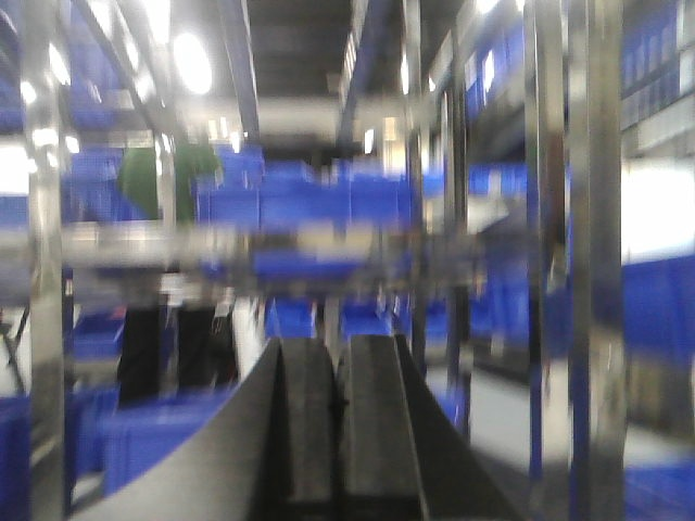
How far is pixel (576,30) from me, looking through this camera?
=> 72.6 centimetres
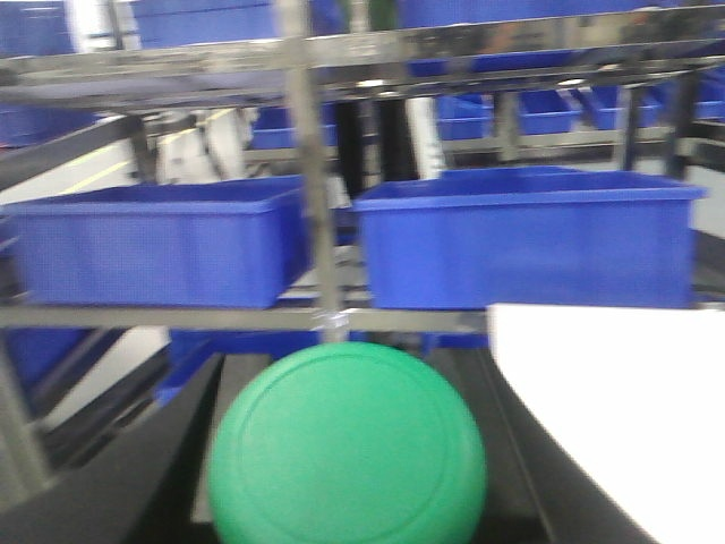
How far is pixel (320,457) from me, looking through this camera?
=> 8.0 centimetres
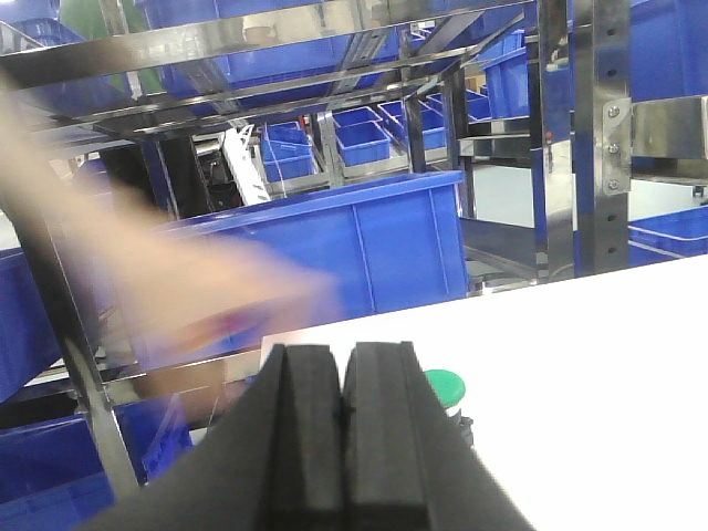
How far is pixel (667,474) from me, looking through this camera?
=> 34.2 centimetres
